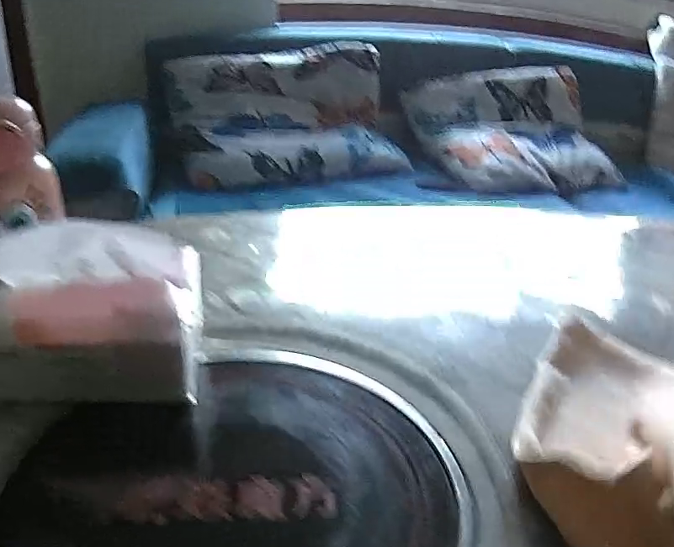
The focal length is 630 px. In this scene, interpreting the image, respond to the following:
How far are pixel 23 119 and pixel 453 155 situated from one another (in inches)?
55.95

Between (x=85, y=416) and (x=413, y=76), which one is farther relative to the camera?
(x=413, y=76)

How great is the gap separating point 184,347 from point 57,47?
5.911 feet

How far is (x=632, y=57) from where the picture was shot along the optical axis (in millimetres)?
2030

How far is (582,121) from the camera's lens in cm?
199.7

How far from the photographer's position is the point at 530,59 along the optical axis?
6.258 feet

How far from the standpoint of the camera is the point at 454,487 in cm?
28.9

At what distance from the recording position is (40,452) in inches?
11.66

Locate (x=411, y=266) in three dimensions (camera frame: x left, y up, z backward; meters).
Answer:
(-0.058, 0.006, -0.488)

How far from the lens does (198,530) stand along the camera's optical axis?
0.26 metres

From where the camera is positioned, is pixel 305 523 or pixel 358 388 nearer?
pixel 305 523

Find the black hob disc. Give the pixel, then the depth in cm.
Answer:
[222, 528], 26.0 cm

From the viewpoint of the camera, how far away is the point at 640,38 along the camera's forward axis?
227.0 cm

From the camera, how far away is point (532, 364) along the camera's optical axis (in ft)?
1.25

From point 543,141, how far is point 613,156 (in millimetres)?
404

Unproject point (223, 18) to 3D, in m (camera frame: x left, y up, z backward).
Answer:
(0.316, 0.809, -1.833)

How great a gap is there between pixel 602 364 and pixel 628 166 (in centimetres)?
183.5

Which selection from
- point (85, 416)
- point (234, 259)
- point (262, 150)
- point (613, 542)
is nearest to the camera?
point (613, 542)
